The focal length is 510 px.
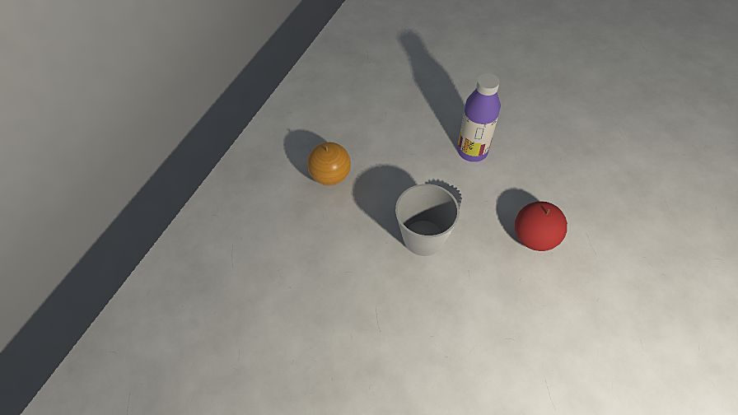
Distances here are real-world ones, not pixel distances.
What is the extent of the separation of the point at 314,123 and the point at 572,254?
0.461 meters

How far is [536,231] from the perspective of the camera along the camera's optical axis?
0.678m

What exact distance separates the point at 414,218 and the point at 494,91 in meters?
0.211

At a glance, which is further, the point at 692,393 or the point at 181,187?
the point at 181,187

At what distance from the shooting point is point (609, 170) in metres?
0.797

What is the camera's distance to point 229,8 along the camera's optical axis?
0.974m

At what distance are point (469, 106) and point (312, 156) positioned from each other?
9.54 inches

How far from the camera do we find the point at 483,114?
0.724 m

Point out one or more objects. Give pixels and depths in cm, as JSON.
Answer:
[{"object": "cup", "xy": [426, 217], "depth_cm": 74.6}, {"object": "bottle", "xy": [479, 119], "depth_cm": 73.1}]

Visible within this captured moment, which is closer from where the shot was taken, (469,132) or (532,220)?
(532,220)

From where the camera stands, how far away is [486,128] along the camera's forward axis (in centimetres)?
74.7

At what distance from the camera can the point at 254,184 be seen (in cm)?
80.0

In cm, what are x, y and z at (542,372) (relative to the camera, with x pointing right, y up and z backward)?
(21.7, -20.6, -63.1)

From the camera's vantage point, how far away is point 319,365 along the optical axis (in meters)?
0.644

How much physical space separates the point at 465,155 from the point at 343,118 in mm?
221

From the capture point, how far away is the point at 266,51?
114.6cm

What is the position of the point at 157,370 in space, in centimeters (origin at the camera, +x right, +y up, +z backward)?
(-27.0, -20.8, -64.6)

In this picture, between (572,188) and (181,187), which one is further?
(181,187)
